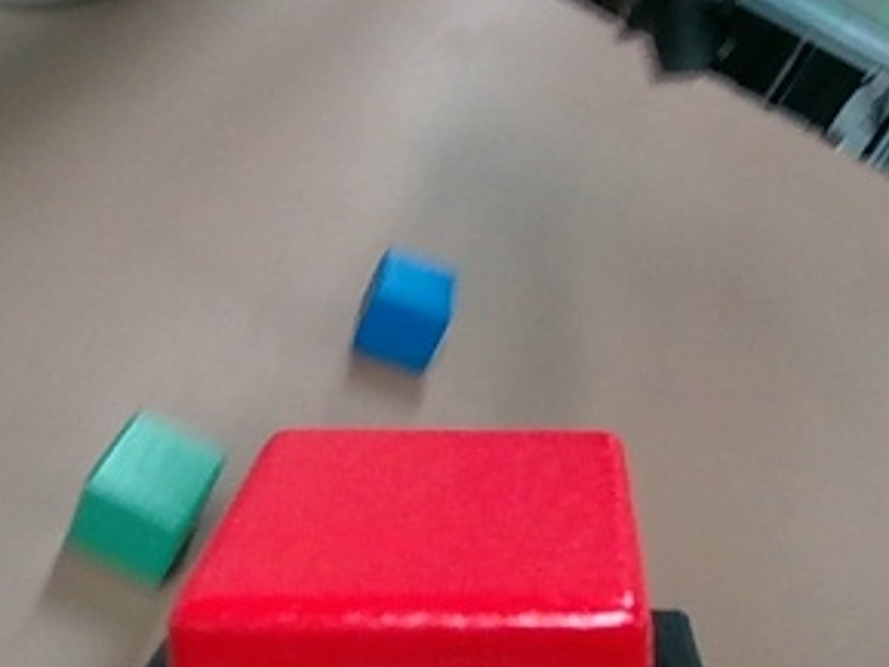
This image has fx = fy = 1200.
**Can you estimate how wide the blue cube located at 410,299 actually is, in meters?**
0.054 meters

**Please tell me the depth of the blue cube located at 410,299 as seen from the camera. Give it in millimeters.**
747 millimeters

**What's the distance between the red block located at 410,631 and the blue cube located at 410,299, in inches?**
24.9 inches

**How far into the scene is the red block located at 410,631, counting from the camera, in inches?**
4.6 inches

